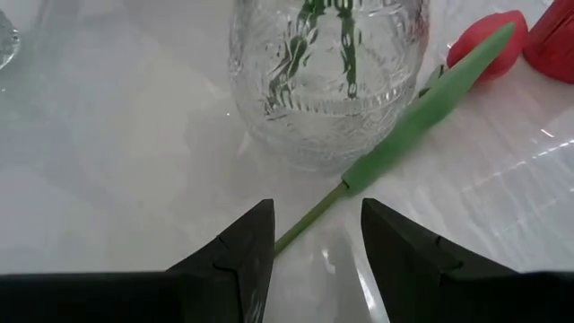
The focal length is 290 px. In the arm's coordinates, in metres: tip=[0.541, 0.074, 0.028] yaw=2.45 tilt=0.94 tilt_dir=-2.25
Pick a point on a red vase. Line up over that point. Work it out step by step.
Red vase: pixel (549, 49)
Spot straight below the gripper: (315, 238)
Error right in the image ≈ 0.145 m
Error up in the image ≈ 0.110 m
Image right, in the arm's axes = (cos(yaw), sin(yaw)) = (cos(2.45), sin(2.45)) = (-0.770, 0.638)
Image up, in the arm's axes = (-sin(yaw), cos(yaw)) = (-0.638, -0.770)
Move = error right * image right + error up * image up = 0.145 * (-0.770, 0.638) + 0.110 * (-0.638, -0.770) = (-0.182, 0.008) m
Target = tip + move = (0.541, 0.074) + (-0.182, 0.008) = (0.359, 0.082) m
Length of the move = sqrt((-0.182)^2 + 0.008^2) = 0.182 m
Lined up before moving (within 0.02 m)? 0.182 >= 0.02, so no
